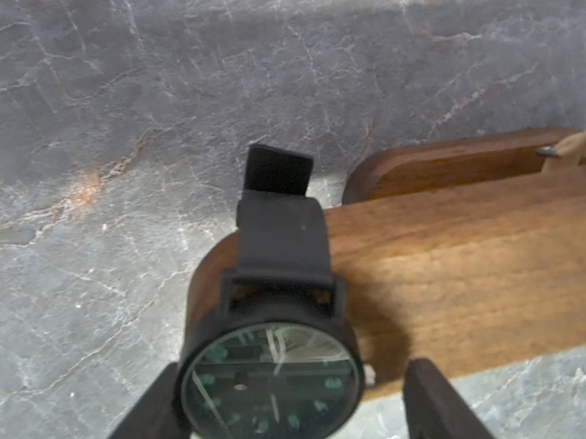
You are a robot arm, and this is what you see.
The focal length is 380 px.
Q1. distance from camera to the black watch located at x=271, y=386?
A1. 8.3 cm

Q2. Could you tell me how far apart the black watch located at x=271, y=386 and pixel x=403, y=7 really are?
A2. 15.0 cm

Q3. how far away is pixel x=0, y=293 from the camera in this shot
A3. 16.1 cm

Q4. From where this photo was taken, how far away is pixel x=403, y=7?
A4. 15.7 cm

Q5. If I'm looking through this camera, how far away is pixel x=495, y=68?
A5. 17.1 cm

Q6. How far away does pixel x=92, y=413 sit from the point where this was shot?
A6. 18.2 cm

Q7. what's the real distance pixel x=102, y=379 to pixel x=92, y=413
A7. 1.6 cm

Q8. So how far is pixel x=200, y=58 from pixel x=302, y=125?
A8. 5.1 cm

